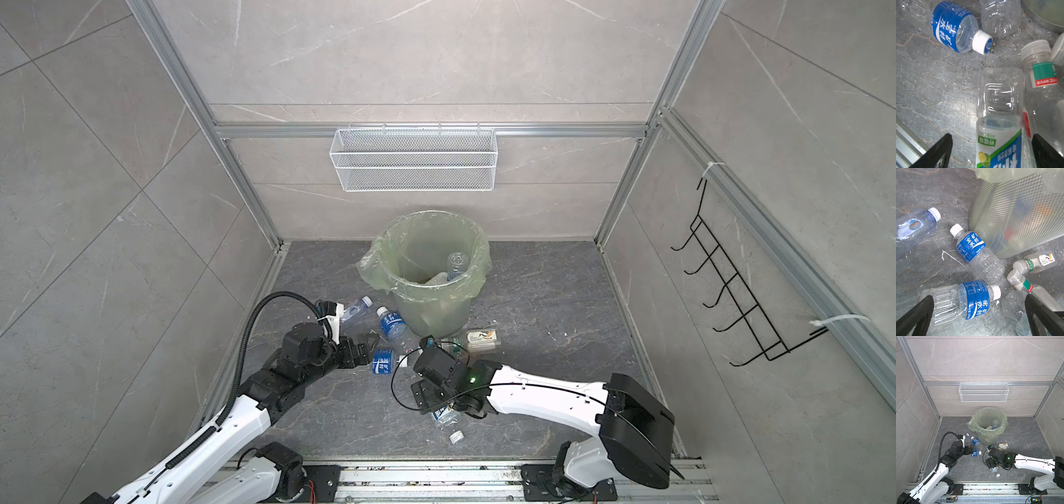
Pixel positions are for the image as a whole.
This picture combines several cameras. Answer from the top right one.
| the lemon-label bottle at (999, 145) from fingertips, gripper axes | Right: 1 cm, down: 2 cm, forward: 1 cm |
